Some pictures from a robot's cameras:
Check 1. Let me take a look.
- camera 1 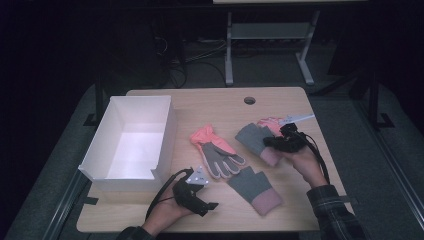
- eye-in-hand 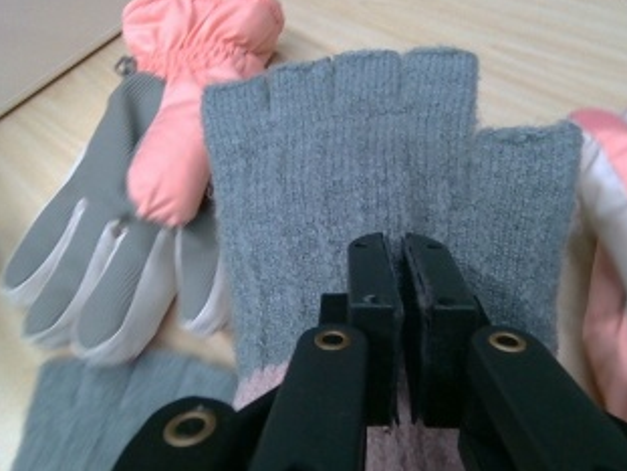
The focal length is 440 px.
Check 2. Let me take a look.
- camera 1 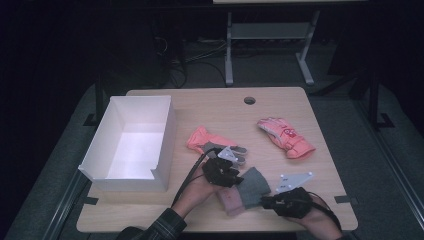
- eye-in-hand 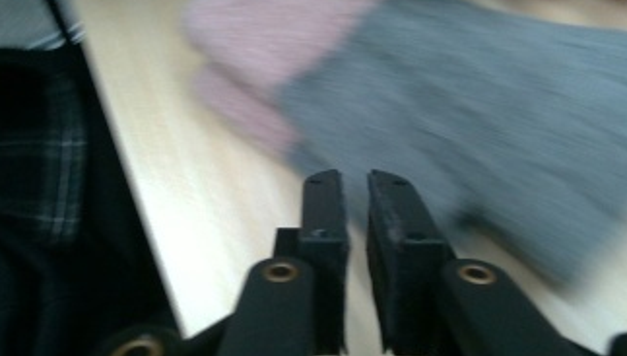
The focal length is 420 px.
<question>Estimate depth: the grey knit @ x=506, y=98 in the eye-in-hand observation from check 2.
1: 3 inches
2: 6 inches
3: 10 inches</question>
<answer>2</answer>
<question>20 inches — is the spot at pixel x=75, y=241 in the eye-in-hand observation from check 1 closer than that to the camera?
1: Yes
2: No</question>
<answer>1</answer>
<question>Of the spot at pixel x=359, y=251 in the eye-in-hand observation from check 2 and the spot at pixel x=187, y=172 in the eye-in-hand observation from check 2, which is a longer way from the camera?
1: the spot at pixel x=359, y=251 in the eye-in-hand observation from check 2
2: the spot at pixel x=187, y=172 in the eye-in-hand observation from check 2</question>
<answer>2</answer>
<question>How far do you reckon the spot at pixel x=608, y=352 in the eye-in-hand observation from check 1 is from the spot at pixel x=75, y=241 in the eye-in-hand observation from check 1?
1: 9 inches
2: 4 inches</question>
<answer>1</answer>
